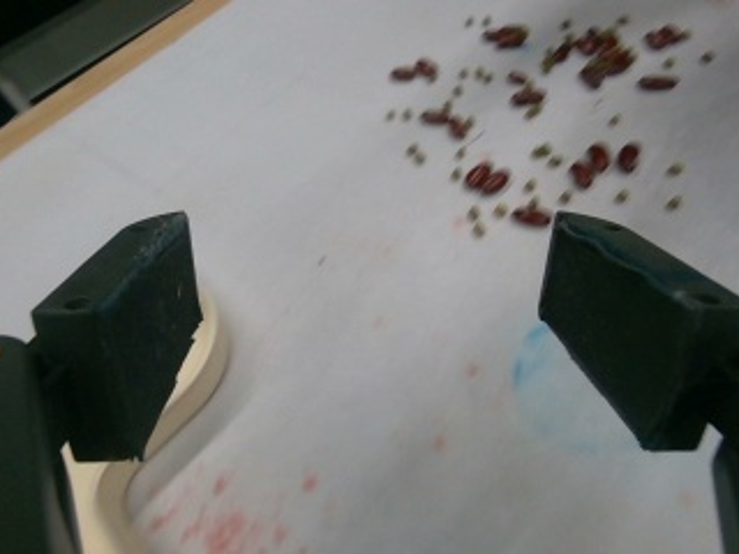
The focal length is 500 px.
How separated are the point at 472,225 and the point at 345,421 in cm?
10.1

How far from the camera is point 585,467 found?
0.155 m

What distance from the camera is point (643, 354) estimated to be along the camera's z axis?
0.263 ft

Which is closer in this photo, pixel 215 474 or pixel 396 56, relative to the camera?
pixel 215 474

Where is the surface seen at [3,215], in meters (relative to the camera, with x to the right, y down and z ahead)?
(-0.229, -0.038, 0.298)

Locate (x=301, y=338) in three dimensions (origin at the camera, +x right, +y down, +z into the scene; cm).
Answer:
(-2.8, 2.5, 20.2)

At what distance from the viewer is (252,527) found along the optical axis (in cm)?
16.1

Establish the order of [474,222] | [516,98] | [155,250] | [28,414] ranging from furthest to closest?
[516,98]
[474,222]
[155,250]
[28,414]

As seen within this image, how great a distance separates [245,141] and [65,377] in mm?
245

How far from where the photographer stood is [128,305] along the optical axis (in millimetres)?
76

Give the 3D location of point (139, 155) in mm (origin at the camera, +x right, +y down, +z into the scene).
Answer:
(-146, -77, 308)

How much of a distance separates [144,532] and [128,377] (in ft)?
0.399

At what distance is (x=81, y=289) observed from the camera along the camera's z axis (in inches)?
2.92

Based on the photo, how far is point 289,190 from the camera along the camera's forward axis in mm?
259

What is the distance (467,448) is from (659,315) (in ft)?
0.337

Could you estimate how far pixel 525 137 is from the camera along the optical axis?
0.248 m

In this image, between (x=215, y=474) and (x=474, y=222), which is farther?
(x=474, y=222)

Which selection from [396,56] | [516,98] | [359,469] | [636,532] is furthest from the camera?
[396,56]

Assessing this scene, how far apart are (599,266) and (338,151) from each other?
205 millimetres

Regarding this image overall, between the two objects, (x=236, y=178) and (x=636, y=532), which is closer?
(x=636, y=532)

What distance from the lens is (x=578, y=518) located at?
148 mm

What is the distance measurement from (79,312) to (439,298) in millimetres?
150

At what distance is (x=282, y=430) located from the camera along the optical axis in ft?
0.590
